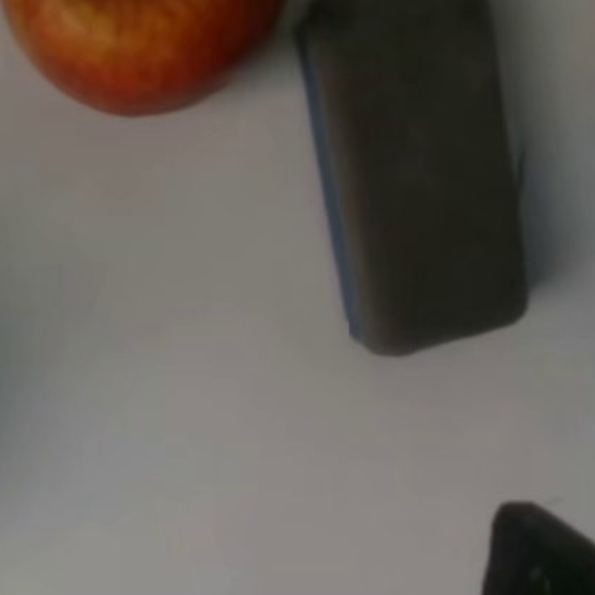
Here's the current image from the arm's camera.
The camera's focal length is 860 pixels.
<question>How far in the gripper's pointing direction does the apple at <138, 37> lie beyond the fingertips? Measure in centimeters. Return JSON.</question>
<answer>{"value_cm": 11.8}</answer>
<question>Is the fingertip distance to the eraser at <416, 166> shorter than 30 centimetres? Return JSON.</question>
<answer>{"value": true}</answer>
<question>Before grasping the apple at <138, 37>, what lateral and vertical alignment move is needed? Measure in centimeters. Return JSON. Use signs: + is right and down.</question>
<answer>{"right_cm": -1.1, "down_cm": -6.0}</answer>
